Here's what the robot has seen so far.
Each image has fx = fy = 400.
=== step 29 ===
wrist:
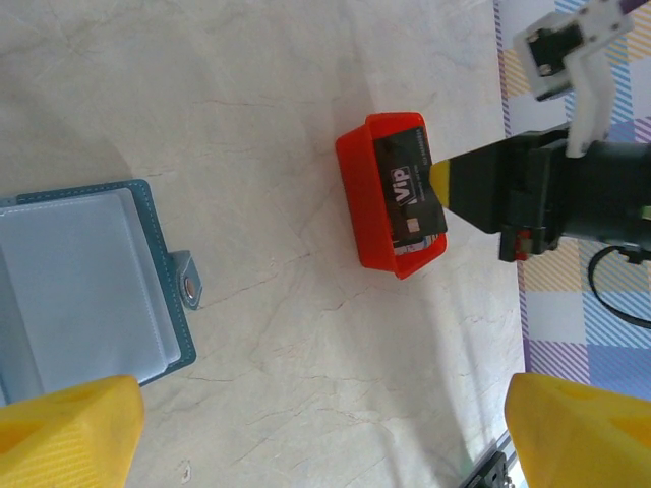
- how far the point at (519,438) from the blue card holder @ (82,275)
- 183mm
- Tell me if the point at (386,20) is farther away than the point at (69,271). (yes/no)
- Yes
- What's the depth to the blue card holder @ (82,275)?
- 183mm
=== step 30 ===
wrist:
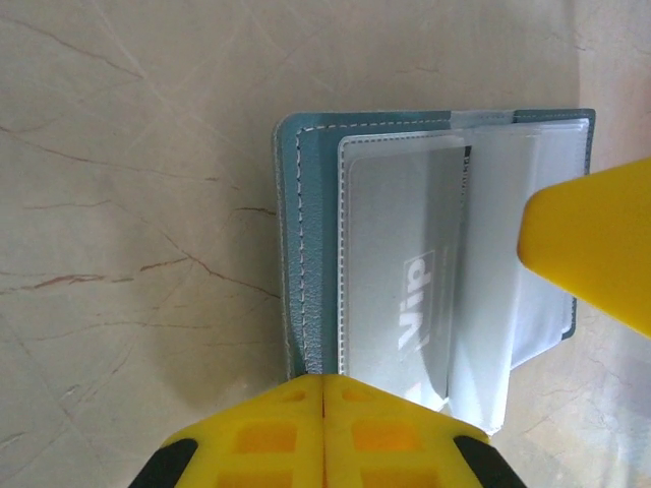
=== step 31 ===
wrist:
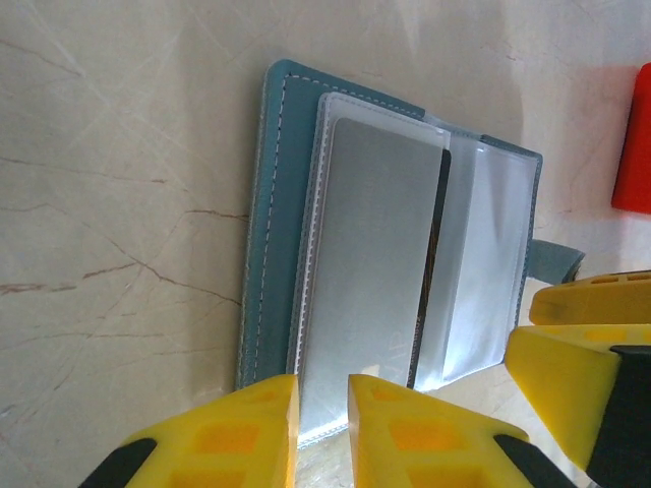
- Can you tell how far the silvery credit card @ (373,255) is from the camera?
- 116mm
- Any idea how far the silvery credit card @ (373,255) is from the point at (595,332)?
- 68mm
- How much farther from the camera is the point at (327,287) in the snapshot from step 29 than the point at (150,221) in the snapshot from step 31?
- 234mm
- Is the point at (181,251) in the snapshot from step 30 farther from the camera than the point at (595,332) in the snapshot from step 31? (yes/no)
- No
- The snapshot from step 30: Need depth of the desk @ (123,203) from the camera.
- 76mm
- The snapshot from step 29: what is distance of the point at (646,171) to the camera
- 195mm
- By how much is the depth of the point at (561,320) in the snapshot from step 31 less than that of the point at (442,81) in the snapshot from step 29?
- 322mm
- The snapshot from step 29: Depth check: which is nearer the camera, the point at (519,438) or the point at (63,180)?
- The point at (519,438)
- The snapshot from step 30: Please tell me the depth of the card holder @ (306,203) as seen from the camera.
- 81mm
